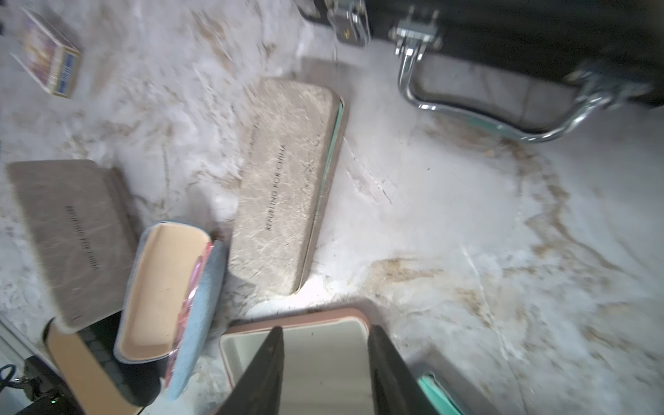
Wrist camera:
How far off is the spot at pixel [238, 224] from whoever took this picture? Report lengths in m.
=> 0.205 metres
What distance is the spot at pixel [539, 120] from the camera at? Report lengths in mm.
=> 160 millimetres
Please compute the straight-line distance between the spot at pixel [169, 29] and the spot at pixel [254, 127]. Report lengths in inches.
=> 6.7 inches
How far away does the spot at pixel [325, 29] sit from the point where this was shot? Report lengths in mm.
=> 201 millimetres
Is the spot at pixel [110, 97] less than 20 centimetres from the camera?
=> no
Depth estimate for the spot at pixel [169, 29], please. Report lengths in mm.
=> 252 millimetres
